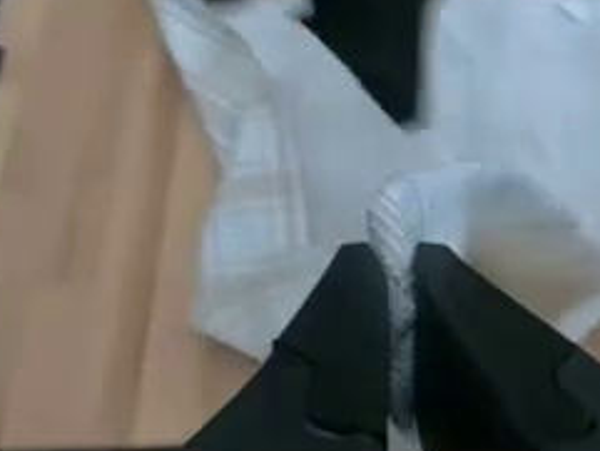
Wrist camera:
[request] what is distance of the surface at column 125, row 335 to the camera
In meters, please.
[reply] 0.574
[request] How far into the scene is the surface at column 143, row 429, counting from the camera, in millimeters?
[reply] 547
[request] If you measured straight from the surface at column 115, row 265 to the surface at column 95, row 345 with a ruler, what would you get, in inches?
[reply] 2.3
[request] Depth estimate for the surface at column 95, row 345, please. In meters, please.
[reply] 0.574
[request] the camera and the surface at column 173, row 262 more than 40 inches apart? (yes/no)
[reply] no
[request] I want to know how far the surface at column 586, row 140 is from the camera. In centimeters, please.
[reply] 57.9
